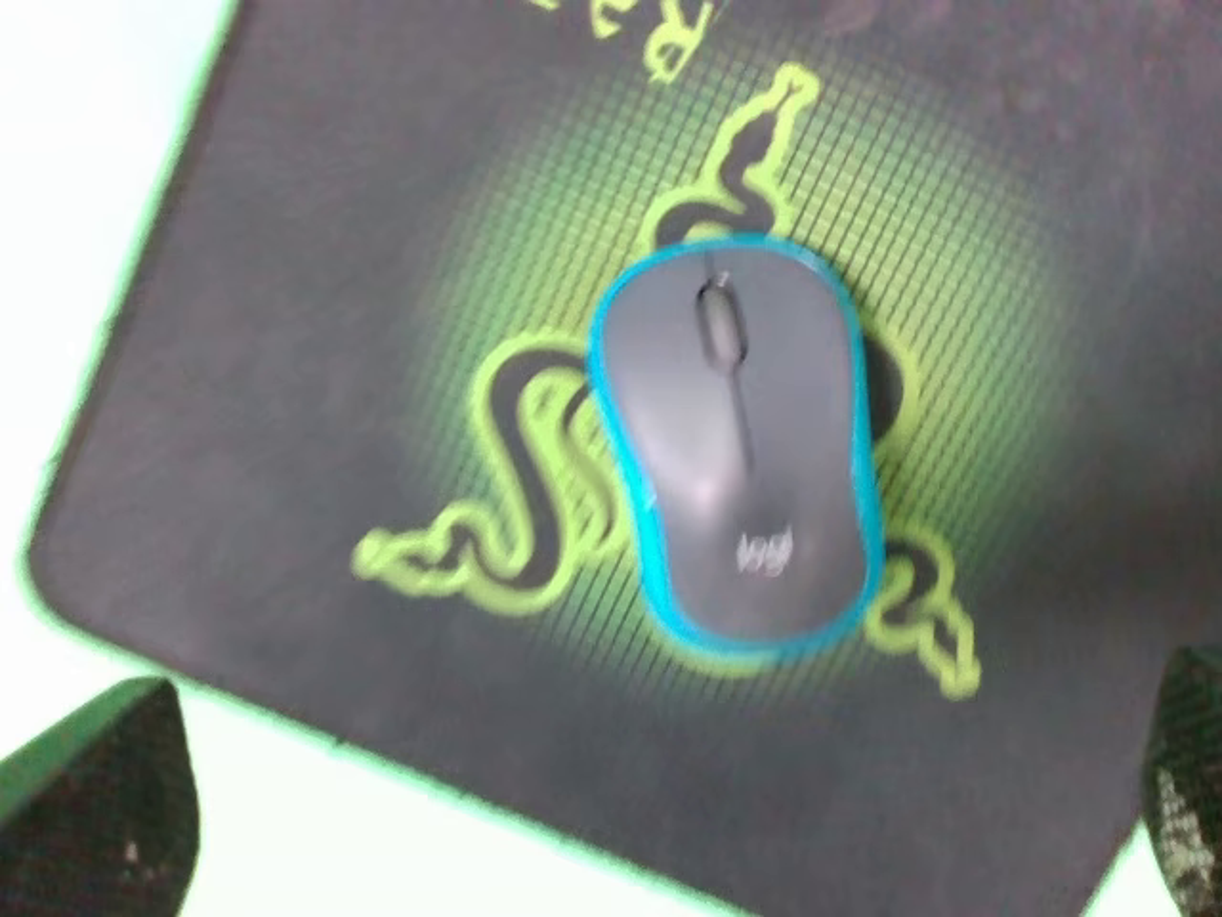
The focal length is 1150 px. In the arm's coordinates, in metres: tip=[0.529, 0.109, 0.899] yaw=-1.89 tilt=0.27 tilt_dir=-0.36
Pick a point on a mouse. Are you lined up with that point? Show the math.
Mouse: at (743, 449)
Spot straight below the gripper: (627, 524)
Gap right in the image ~ 0.024 m
Gap up in the image ~ 0.016 m
Image right, in the arm's axes = (cos(yaw), sin(yaw)) = (cos(-1.89), sin(-1.89)) = (-0.314, -0.949)
Image up, in the arm's axes = (-sin(yaw), cos(yaw)) = (0.949, -0.314)
Move = gap right * image right + gap up * image up = 0.024 * (-0.314, -0.949) + 0.016 * (0.949, -0.314) = (0.008, -0.028) m
Goal = tip + move = (0.529, 0.109) + (0.008, -0.028) = (0.537, 0.081) m
Length of the move = sqrt(0.008**2 + (-0.028)**2) = 0.029 m
Lined up (within 0.02 m)? 0.029 >= 0.02, so no
